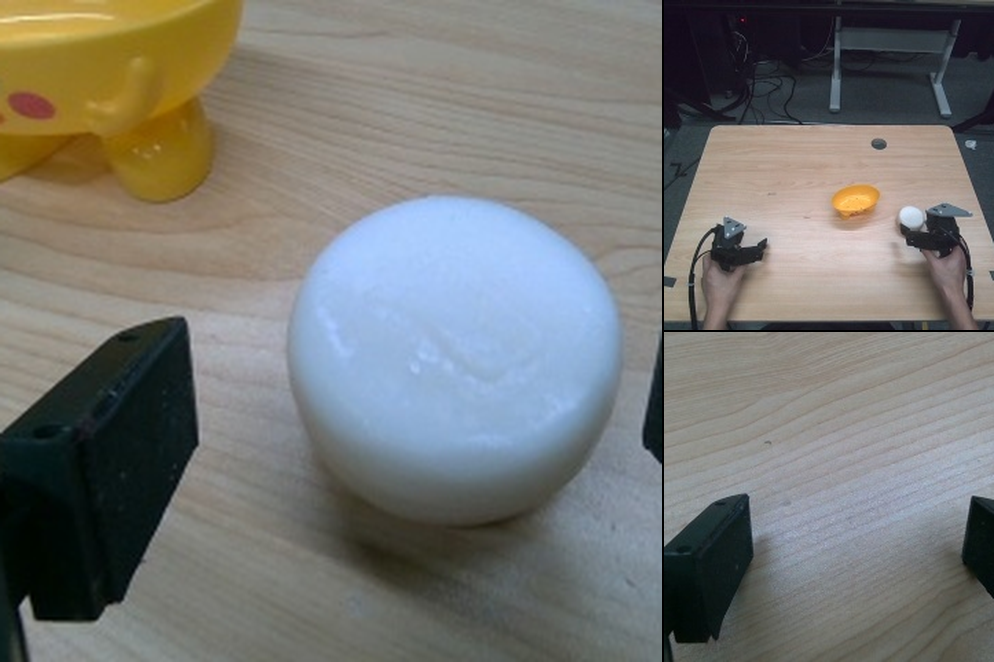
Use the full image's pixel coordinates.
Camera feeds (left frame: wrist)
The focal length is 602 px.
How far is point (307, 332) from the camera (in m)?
0.112
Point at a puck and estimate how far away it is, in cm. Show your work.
Position in the image: (456, 351)
Edges: (288, 361), (618, 361)
Size in the image = 618 - 288 = 330 px
True size ≈ 6.0 cm
Depth = focal length × true size / size in the image = 602 × 6.0 / 330 = 10.9 cm
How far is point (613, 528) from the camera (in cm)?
12.5
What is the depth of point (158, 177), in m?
0.175
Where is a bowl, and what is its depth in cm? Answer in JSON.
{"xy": [24, 62], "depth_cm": 13.2}
